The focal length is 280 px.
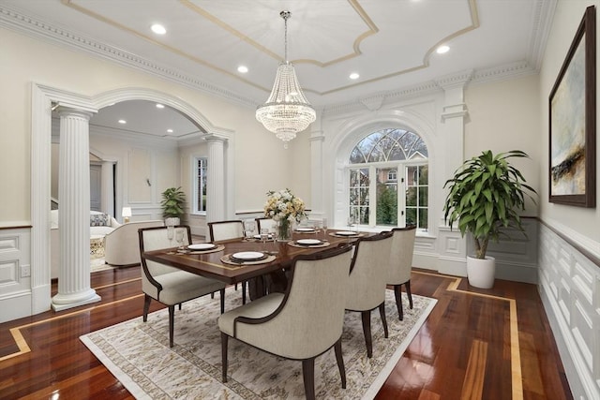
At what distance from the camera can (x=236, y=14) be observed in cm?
275

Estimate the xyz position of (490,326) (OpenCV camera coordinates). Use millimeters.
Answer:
(1756, 1165, 2549)

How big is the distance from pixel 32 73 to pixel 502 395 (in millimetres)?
4769

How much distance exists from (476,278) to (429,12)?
3.14 metres

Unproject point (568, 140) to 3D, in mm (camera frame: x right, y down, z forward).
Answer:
(1961, -431, 2021)

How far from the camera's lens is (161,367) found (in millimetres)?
1940

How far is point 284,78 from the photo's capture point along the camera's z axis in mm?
3223

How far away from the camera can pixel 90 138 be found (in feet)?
23.1

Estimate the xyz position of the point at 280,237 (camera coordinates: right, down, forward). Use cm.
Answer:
(-20, 38, 281)

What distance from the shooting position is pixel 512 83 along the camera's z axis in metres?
3.83

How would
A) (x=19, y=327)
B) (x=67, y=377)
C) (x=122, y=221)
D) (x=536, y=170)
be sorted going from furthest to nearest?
(x=122, y=221) → (x=536, y=170) → (x=19, y=327) → (x=67, y=377)

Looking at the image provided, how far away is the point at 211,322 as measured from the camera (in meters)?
2.65

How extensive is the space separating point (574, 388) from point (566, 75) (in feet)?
6.96

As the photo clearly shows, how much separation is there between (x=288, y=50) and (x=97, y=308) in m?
3.67

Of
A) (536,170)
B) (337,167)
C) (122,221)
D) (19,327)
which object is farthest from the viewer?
(122,221)

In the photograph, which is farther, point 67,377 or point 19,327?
point 19,327

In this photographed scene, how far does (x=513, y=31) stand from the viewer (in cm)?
301

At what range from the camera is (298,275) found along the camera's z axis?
4.61ft

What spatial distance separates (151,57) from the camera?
11.8ft

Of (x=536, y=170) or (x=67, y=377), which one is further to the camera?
(x=536, y=170)

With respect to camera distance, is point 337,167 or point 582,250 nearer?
point 582,250

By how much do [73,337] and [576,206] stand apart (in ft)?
12.8

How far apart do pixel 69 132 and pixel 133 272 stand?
7.56 ft
